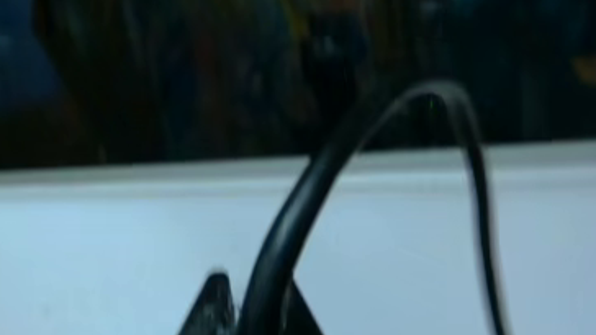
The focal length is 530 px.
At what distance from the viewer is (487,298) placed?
0.551 meters

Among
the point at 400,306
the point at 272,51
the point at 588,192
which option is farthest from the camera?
the point at 272,51

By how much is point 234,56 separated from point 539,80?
398 millimetres

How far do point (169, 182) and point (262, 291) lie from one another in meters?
0.577

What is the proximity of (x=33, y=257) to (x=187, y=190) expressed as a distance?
309mm

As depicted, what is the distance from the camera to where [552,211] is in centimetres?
50.5

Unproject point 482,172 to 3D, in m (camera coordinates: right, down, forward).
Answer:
(0.169, 0.003, 0.520)

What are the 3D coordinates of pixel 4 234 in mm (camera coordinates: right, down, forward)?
(-444, 103, 765)

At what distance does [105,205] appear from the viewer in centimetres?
67.7

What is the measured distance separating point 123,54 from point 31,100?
0.207 meters

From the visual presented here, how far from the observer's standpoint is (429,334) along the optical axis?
58.1 centimetres

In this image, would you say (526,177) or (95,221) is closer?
(526,177)

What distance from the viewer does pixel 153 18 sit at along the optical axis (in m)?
0.810

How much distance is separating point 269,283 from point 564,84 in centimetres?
63.6

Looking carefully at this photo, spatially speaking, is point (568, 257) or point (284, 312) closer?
point (284, 312)

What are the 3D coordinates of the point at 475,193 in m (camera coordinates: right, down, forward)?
(0.163, 0.023, 0.523)

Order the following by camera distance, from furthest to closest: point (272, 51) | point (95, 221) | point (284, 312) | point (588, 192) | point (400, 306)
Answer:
point (272, 51)
point (95, 221)
point (400, 306)
point (588, 192)
point (284, 312)

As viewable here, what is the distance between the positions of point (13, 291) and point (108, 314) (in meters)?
0.187

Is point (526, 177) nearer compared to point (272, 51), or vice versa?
point (526, 177)

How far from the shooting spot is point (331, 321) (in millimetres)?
615

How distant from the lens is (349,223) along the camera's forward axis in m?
0.571

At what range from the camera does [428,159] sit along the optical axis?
549 mm

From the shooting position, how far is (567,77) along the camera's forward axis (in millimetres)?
628
